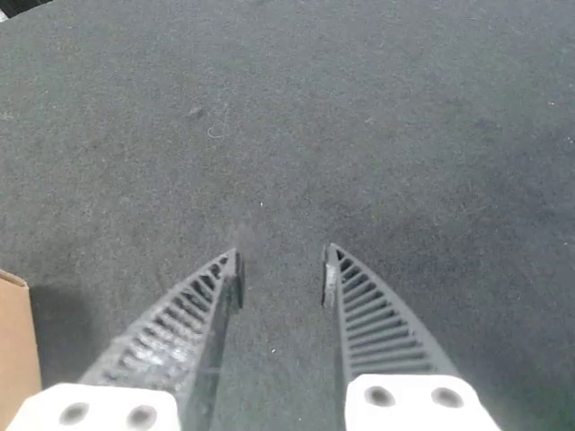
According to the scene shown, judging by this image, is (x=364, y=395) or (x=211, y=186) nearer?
(x=364, y=395)

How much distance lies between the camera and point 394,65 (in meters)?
0.257

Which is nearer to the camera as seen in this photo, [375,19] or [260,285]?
[260,285]

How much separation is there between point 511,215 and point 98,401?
0.646ft

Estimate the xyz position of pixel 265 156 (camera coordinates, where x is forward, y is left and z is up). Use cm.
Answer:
(24.2, 1.0, 3.2)

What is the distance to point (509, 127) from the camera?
22.4cm

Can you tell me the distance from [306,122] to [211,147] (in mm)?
61

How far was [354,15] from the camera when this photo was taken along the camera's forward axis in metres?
0.285

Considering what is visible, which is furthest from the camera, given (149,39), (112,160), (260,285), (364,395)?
(149,39)

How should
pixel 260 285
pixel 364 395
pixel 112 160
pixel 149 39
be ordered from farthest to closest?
pixel 149 39 > pixel 112 160 > pixel 260 285 > pixel 364 395

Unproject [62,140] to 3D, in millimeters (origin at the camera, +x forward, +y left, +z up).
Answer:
(275, 148, 47)

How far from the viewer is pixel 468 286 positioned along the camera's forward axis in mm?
190

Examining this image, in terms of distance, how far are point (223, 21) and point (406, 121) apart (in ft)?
0.534

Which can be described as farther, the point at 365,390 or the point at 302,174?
the point at 302,174

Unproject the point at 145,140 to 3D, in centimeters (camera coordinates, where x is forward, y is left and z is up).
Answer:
(26.4, 8.8, 4.5)

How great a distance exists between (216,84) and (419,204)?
15.6cm

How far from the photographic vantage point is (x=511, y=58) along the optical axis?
244 millimetres

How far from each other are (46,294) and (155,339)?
167mm

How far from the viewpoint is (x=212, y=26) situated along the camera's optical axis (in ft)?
1.002

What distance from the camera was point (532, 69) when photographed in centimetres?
23.8

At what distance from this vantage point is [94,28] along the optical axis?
0.328 metres

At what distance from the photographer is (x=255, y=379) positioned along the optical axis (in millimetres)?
188

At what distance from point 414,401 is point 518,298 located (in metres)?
0.132
